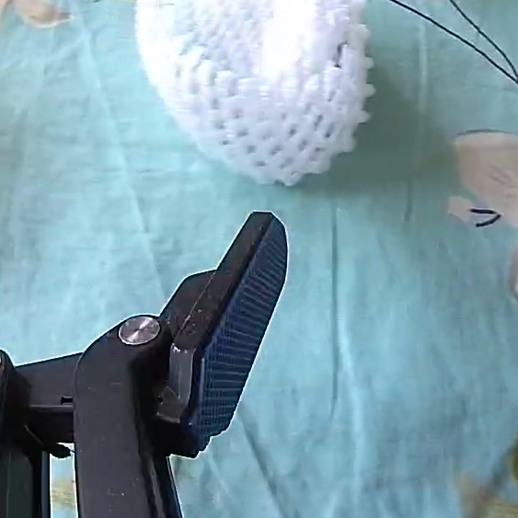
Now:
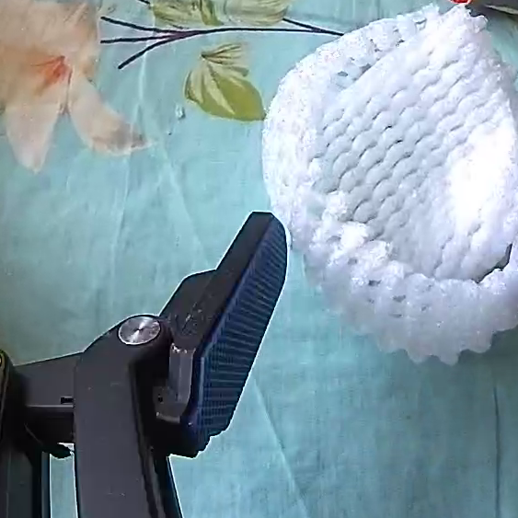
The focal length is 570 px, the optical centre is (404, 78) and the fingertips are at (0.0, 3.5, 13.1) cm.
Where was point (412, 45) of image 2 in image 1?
out of view
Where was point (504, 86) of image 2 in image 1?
out of view
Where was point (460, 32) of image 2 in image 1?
out of view
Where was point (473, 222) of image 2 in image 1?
[292, 48]
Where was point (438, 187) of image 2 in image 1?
[269, 31]
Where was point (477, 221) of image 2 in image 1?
[295, 47]
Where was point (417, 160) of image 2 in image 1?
[252, 12]
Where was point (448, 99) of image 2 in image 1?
out of view
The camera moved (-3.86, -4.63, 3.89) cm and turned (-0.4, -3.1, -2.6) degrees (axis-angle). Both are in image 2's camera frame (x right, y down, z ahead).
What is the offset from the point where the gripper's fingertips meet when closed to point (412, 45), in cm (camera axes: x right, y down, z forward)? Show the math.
Same point in image 1: out of view, so can't triangulate
Estimated depth ≈ 13.9 cm
Right of the camera = (x - centre x) * depth / focal length = (412 - 404) * 13.9 / 570 = 0.2 cm
Down from the camera = (y - centre y) * depth / focal length = (45 - 78) * 13.9 / 570 = -0.8 cm
From the fingertips = (right, down, depth) - fingertips = (0.2, -0.8, 13.9) - (0.0, 3.5, 13.1) = (0.2, -4.3, 0.8) cm
Between the fingers? no
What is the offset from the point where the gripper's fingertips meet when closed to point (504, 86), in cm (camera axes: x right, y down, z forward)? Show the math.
Same point in image 1: out of view, so can't triangulate
Estimated depth ≈ 13.8 cm
Right of the camera = (x - centre x) * depth / focal length = (504 - 404) * 13.8 / 570 = 2.4 cm
Down from the camera = (y - centre y) * depth / focal length = (86 - 78) * 13.8 / 570 = 0.2 cm
From the fingertips = (right, down, depth) - fingertips = (2.4, 0.2, 13.8) - (0.0, 3.5, 13.1) = (2.4, -3.3, 0.7) cm
Between the fingers? no
